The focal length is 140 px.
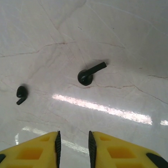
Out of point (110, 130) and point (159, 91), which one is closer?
point (159, 91)

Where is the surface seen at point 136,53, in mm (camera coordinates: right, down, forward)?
(46, -27, 129)

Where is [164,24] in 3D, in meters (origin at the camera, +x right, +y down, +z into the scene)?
(0.063, -0.047, 0.116)

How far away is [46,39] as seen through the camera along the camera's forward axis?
0.156m

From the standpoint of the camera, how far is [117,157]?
0.072m

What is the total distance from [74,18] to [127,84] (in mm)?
82

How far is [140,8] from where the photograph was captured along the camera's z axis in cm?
11.9

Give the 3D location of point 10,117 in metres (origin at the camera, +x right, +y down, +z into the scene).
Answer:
(-0.119, 0.054, 0.221)

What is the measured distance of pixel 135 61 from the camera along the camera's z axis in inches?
5.19

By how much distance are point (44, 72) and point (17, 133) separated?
12.8 cm

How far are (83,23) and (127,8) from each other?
40 millimetres

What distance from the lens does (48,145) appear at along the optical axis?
6.9cm

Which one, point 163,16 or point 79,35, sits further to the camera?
point 79,35

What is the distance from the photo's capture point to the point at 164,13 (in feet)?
0.376

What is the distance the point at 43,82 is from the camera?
0.576ft

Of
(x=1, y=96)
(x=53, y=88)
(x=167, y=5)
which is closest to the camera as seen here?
(x=167, y=5)

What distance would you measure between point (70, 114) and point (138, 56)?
10.1 centimetres

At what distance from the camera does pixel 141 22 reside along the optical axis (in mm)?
121

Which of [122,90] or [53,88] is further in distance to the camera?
[53,88]

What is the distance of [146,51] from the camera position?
0.127 metres

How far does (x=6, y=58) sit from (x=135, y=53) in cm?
16.2

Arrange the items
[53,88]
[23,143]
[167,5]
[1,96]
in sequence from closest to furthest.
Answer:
[23,143]
[167,5]
[53,88]
[1,96]

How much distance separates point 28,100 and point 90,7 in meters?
0.141
